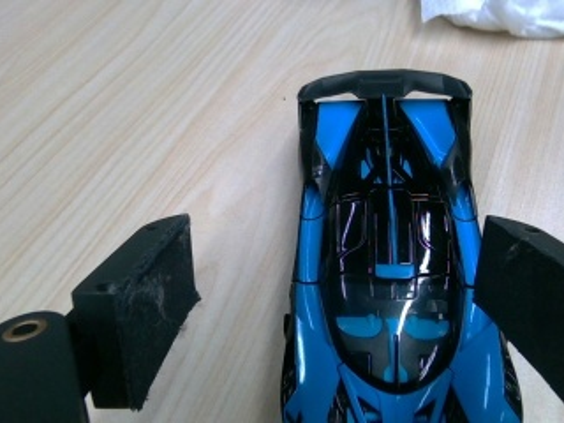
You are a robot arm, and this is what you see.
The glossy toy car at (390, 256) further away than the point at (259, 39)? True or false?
False.
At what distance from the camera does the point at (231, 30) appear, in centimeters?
Somewhere near 23.7 cm.
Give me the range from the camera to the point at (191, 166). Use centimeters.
18.7 cm, roughly.
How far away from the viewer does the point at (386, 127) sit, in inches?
5.7 in, roughly.
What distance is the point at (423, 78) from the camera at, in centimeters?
It's roughly 15.2 cm from the lens.
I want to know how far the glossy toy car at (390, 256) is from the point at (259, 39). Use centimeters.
Somewhere around 16.6 cm.
